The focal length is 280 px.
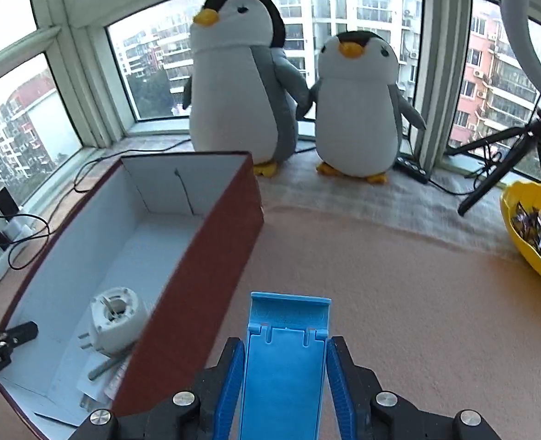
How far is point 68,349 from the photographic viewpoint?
25.2 centimetres

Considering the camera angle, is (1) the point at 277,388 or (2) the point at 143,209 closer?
(1) the point at 277,388

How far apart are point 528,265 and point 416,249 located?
0.178 m

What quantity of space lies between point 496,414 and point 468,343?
3.18 inches

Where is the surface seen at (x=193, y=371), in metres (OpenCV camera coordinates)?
(-0.068, 0.126, 0.213)

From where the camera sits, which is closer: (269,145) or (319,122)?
(319,122)

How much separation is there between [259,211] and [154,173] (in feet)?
0.485

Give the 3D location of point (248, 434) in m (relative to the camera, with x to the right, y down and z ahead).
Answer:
(-0.010, 0.085, 0.091)

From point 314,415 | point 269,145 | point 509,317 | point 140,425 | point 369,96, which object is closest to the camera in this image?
point 140,425

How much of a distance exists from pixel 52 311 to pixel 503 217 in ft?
1.823

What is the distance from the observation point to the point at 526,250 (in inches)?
9.20

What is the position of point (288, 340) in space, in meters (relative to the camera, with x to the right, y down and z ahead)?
(0.007, 0.049, 0.109)

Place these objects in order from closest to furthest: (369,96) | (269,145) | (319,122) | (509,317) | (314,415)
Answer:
1. (314,415)
2. (509,317)
3. (369,96)
4. (319,122)
5. (269,145)

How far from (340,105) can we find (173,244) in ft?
0.912

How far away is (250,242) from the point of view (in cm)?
31.1

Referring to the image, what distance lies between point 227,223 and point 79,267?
201mm

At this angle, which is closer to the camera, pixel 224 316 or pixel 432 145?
pixel 224 316

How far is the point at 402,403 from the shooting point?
0.063 meters

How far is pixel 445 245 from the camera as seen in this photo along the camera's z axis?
0.300 m

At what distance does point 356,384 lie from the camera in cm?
7.7

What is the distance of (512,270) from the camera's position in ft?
0.850

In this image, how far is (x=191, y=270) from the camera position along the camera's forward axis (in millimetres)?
205

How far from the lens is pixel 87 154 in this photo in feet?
2.021
